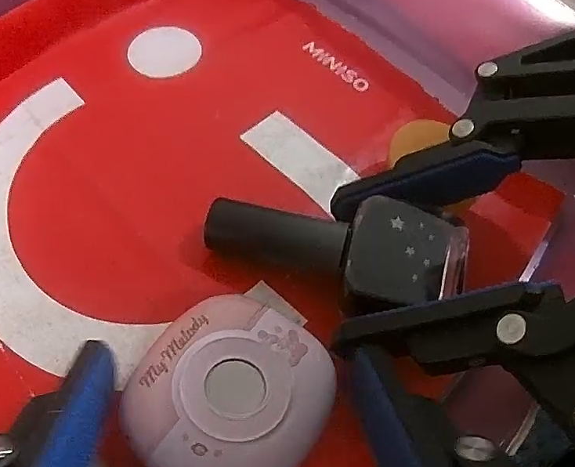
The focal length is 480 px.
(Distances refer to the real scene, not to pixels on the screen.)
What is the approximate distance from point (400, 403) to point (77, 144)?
0.457 ft

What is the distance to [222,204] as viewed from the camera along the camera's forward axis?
0.144 m

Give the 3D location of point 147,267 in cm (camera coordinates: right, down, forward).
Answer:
(-4.3, 1.1, 14.4)

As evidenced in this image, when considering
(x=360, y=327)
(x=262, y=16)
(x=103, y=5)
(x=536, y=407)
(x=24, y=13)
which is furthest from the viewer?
(x=262, y=16)

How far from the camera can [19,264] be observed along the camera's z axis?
0.135 metres

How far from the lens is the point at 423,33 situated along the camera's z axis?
0.212m

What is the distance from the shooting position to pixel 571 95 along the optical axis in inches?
4.84

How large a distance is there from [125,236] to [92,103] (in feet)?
0.206

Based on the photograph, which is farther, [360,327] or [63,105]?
[63,105]

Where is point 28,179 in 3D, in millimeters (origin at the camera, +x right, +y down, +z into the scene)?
(-90, -19, 151)

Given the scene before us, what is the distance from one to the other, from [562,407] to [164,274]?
0.377 feet

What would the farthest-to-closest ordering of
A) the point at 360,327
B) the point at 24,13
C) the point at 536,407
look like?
1. the point at 24,13
2. the point at 360,327
3. the point at 536,407

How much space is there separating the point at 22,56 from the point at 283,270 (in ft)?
0.458

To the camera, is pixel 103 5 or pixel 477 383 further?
pixel 103 5

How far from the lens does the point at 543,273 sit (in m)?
0.159

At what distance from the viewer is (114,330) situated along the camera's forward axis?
131 millimetres

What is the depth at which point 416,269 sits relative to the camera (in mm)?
131

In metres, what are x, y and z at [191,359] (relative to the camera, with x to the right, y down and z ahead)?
(-0.021, 0.028, 0.105)

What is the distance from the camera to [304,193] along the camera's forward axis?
169 millimetres

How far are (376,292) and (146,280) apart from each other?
6.8 cm

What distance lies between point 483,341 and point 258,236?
0.229 ft

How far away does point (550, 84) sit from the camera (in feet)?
0.446

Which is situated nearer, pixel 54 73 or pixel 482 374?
pixel 482 374
